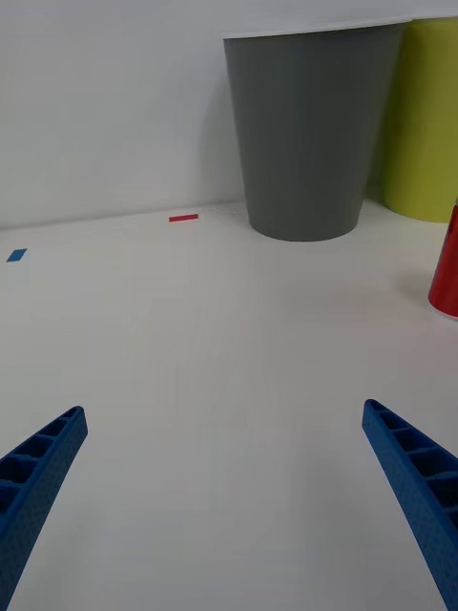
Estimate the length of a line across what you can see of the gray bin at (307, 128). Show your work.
True size: about 22.6 cm
Edge pixels: (313, 32), (332, 236)
Size in the image = sqrt((332 - 313)^2 + (236 - 32)^2) = 205 px
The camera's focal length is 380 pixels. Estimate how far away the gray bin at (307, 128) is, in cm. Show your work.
Depth = focal length * true size / size in the image = 380 * 22.6 / 205 = 41.9 cm
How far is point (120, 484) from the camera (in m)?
0.237
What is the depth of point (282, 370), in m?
0.308
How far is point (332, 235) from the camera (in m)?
0.489
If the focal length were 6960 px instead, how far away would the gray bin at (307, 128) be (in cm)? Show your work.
Depth = focal length * true size / size in the image = 6960 * 22.6 / 205 = 767.3 cm
